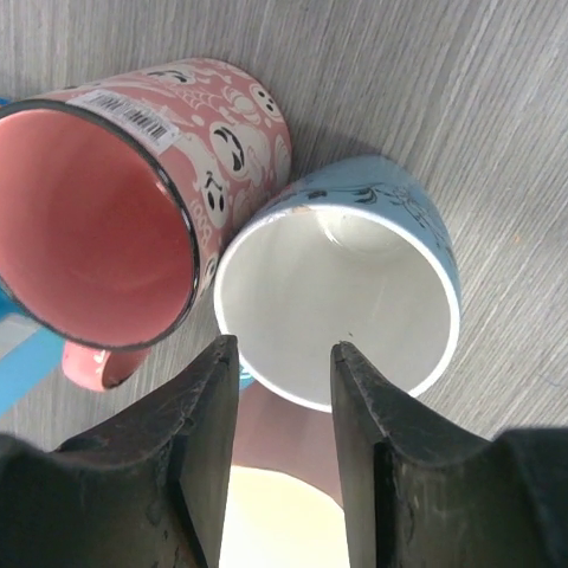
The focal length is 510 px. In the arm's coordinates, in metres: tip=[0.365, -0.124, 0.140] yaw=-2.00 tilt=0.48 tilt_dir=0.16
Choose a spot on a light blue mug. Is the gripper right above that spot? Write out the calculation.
Light blue mug: at (335, 272)
Going straight down, the gripper lands at: (357, 215)
Error right in the image ≈ -0.005 m
Error up in the image ≈ -0.022 m
Image right, in the arm's axes = (cos(yaw), sin(yaw)) = (cos(-2.00), sin(-2.00)) = (-0.416, -0.909)
Image up, in the arm's axes = (-sin(yaw), cos(yaw)) = (0.909, -0.416)
Move = error right × image right + error up × image up = -0.005 × (-0.416, -0.909) + (-0.022) × (0.909, -0.416) = (-0.018, 0.014) m
Target = tip + move = (0.365, -0.124) + (-0.018, 0.014) = (0.347, -0.110) m
Distance to move = √((-0.018)² + 0.014²) = 0.023 m
Lined up (within 0.02 m)? 0.023 ≥ 0.02, so no
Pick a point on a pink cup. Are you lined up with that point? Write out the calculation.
Pink cup: at (123, 168)
Going straight down, the gripper lands at: (357, 215)
Error right in the image ≈ -0.092 m
Error up in the image ≈ 0.032 m
Image right, in the arm's axes = (cos(yaw), sin(yaw)) = (cos(-2.00), sin(-2.00)) = (-0.416, -0.909)
Image up, in the arm's axes = (-sin(yaw), cos(yaw)) = (0.909, -0.416)
Move = error right × image right + error up × image up = -0.092 × (-0.416, -0.909) + 0.032 × (0.909, -0.416) = (0.067, 0.070) m
Target = tip + move = (0.365, -0.124) + (0.067, 0.070) = (0.432, -0.054) m
Distance to move = √(0.067² + 0.070²) = 0.097 m
Lined up (within 0.02 m)? 0.097 ≥ 0.02, so no
